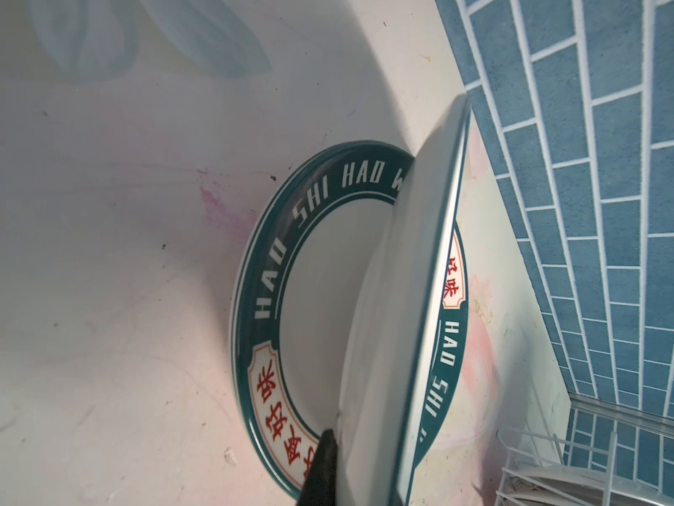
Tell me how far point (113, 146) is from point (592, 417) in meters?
1.093

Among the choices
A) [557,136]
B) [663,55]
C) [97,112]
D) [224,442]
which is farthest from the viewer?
[557,136]

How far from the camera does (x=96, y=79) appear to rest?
0.112 meters

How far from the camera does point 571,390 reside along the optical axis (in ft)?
2.457

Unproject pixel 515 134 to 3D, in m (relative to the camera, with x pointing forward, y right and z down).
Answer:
(0.341, 0.213, -0.130)

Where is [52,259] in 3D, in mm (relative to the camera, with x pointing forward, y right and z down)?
(101, -98, 2)

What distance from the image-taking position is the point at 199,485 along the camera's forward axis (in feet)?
0.414

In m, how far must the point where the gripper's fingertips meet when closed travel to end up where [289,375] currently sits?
0.063

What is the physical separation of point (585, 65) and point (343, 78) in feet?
0.802

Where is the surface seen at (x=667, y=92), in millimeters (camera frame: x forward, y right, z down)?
(253, 292, -132)

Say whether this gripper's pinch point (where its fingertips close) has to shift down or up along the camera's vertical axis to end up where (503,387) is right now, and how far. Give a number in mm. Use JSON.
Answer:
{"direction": "down", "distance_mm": 120}

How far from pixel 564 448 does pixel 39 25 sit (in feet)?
3.614

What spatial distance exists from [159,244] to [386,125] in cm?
17.2

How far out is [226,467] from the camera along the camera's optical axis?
134 mm

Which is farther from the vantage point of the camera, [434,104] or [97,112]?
[434,104]

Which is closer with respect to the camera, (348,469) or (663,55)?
(348,469)

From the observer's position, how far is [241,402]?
0.361 feet

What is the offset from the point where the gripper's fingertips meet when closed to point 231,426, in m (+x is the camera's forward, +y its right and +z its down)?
(0.047, -0.054, 0.022)

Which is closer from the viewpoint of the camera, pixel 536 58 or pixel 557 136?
pixel 536 58

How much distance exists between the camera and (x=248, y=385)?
0.114 m

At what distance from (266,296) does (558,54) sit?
13.31 inches

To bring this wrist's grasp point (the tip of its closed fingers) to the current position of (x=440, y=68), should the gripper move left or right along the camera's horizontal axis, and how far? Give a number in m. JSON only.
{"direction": "right", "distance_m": 0.093}

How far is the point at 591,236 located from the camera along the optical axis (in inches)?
15.17

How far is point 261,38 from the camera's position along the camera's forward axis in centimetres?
15.5

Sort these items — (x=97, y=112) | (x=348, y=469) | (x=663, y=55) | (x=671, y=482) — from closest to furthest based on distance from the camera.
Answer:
(x=348, y=469)
(x=97, y=112)
(x=663, y=55)
(x=671, y=482)

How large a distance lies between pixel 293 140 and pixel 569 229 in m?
0.424

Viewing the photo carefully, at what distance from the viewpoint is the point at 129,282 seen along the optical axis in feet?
0.374
